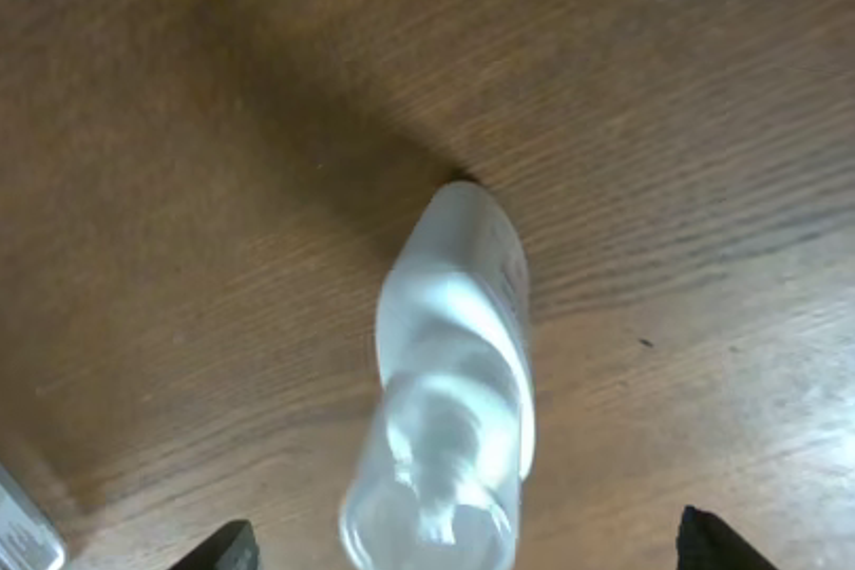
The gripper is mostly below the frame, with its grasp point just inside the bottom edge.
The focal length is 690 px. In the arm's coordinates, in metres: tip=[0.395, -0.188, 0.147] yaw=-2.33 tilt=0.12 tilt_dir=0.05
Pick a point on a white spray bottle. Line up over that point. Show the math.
White spray bottle: pixel (448, 395)
Spot straight below the gripper: (452, 475)
Error right in the image: about -0.002 m
Error up in the image: about 0.005 m
Image right, in the arm's axes = (cos(yaw), sin(yaw)) = (cos(-2.33), sin(-2.33)) = (-0.688, -0.725)
Image up, in the arm's axes = (-sin(yaw), cos(yaw)) = (0.725, -0.688)
Move = error right * image right + error up * image up = -0.002 * (-0.688, -0.725) + 0.005 * (0.725, -0.688) = (0.005, -0.002) m
Goal = tip + move = (0.395, -0.188) + (0.005, -0.002) = (0.400, -0.190) m
Length of the move = sqrt(0.005^2 + (-0.002)^2) = 0.005 m
Lined up before the move (within 0.02 m)? 0.005 < 0.02, so yes
